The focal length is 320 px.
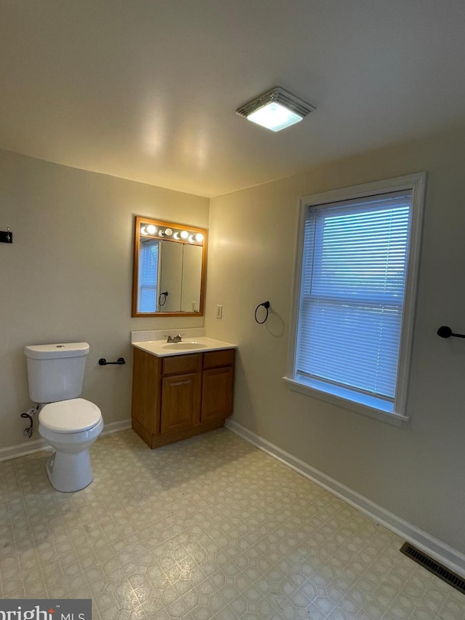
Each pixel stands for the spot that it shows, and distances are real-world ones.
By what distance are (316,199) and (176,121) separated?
3.59 feet

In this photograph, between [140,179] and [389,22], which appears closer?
[389,22]

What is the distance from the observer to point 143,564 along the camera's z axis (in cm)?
159

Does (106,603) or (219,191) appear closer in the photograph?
(106,603)

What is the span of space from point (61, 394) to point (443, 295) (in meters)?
2.62

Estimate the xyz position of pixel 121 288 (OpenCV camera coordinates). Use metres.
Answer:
(-0.99, -0.19, 2.85)

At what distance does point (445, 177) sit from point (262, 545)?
2.21 m

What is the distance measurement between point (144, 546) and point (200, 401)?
1234mm

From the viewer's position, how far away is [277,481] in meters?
2.33

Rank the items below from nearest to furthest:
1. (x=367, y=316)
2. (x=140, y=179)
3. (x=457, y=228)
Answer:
(x=457, y=228) < (x=367, y=316) < (x=140, y=179)

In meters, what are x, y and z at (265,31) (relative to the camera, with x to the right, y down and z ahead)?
(0.11, -0.95, 1.08)

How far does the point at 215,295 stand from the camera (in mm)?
3257

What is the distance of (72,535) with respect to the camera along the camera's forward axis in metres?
1.74

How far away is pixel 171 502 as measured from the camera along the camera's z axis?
204cm

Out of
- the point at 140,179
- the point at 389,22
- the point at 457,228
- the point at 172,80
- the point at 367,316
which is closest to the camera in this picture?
the point at 389,22

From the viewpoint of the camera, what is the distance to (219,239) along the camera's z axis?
10.5ft

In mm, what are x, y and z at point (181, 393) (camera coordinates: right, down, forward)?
(-432, 705, 2696)

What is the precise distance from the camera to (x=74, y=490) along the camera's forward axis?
2.10 metres

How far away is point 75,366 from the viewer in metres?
2.45

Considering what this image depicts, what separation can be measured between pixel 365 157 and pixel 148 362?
2.21 m

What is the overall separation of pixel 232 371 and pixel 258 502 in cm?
116

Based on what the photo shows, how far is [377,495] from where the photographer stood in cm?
200

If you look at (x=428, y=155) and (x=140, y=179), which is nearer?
(x=428, y=155)
